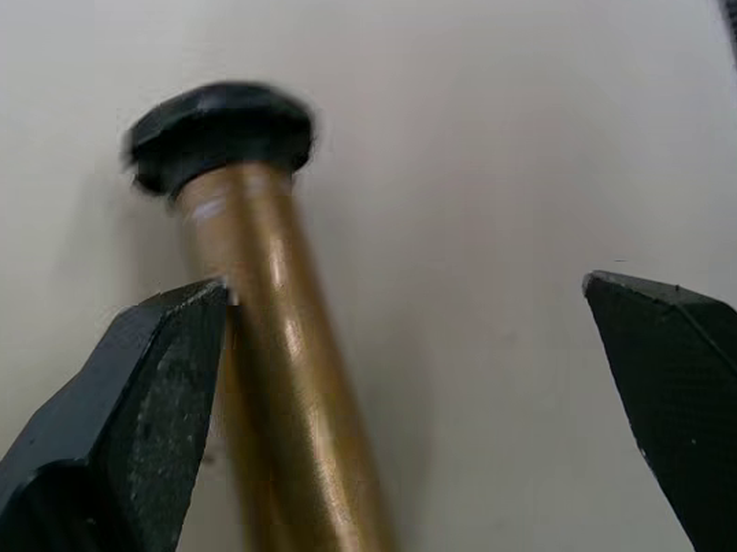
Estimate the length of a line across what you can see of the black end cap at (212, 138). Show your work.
True size ≈ 4.3 cm
Opposite edges: (126, 157), (310, 117)
Size in the image = sqrt((310 - 126)^2 + (157 - 117)^2) = 188 px
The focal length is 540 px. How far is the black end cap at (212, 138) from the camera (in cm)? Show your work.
Distance from the camera = focal length * true size / size in the image = 540 * 4.3 / 188 = 12.4 cm
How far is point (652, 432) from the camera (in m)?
0.083
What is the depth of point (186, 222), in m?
0.116
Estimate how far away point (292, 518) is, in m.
0.094
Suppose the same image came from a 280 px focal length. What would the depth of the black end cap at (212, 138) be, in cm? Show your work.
Distance from the camera = focal length * true size / size in the image = 280 * 4.3 / 188 = 6.4 cm
